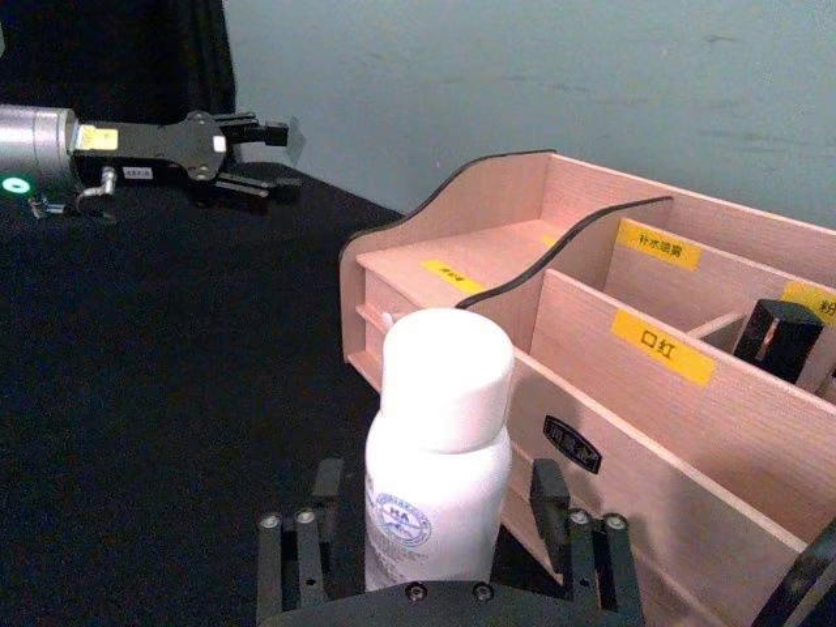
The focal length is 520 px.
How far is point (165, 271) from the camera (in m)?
0.498
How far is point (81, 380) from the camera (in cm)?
34.5
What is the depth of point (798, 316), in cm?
20.6
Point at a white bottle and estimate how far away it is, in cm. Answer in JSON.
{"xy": [438, 446], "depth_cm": 13.3}
